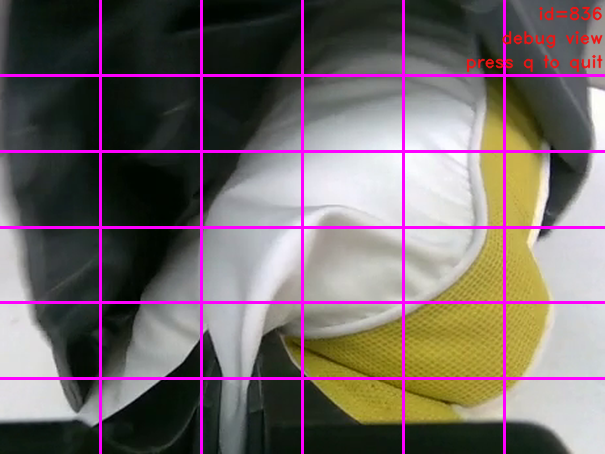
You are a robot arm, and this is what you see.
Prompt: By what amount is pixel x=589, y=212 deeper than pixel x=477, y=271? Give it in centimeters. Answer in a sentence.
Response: With pixel x=477, y=271 set to zero depth, pixel x=589, y=212 sits at 27.9cm.

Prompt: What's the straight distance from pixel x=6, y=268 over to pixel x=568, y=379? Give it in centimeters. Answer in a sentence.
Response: The actual distance between pixel x=6, y=268 and pixel x=568, y=379 is close to 50.5cm.

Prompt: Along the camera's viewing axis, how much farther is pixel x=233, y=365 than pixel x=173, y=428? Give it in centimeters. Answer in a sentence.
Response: Along the viewing axis, pixel x=233, y=365 lies beyond pixel x=173, y=428 by 3.3cm.

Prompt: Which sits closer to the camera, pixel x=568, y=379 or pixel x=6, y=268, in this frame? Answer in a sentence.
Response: Between pixel x=568, y=379 and pixel x=6, y=268, the one that comes first in depth is pixel x=568, y=379.

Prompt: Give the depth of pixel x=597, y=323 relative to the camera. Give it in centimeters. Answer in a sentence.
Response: The range from the camera to pixel x=597, y=323 is 35.7cm.

